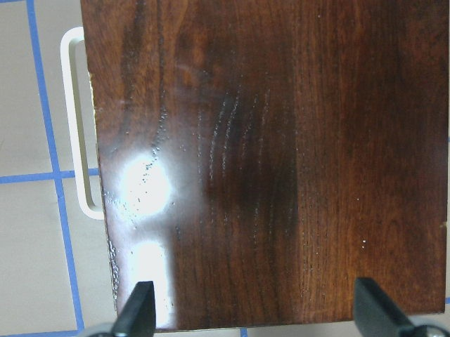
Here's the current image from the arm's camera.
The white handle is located 25.1 cm from the end effector's fingertips.
